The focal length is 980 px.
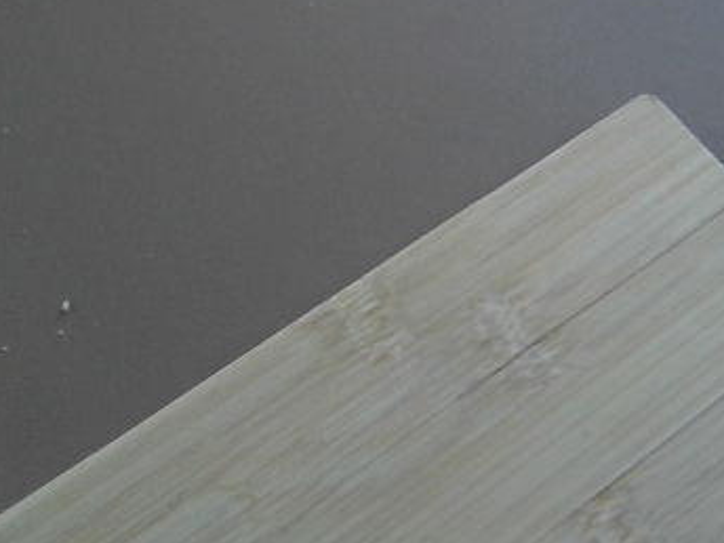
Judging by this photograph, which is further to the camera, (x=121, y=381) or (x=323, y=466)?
(x=121, y=381)

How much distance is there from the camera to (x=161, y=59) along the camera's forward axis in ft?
0.836

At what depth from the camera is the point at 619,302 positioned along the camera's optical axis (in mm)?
201

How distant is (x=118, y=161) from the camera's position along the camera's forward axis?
0.244m

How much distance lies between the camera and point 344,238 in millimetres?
230

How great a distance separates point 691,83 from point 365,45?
0.084 metres

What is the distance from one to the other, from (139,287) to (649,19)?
14.4cm

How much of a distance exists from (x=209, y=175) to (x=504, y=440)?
9.8 cm

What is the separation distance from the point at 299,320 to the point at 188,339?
30mm

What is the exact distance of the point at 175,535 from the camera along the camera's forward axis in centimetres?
19.3

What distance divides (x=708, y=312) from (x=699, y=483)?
36 mm

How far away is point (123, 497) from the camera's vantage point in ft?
0.646

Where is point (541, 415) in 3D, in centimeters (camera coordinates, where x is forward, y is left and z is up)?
(19.4, -3.6, -2.9)

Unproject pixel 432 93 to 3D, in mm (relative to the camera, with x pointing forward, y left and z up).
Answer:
(244, -18, 45)

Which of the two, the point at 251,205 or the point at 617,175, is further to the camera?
the point at 251,205

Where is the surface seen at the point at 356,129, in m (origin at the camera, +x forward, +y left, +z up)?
(0.242, 0.001, 0.035)

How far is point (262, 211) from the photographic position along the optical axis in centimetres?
23.5

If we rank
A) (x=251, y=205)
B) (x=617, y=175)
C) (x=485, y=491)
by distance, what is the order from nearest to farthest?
(x=485, y=491)
(x=617, y=175)
(x=251, y=205)

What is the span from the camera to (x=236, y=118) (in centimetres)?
24.6

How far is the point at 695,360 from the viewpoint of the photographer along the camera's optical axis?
195 mm

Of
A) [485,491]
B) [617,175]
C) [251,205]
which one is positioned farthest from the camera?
[251,205]

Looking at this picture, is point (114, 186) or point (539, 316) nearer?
point (539, 316)

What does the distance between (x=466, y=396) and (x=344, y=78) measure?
0.307 ft
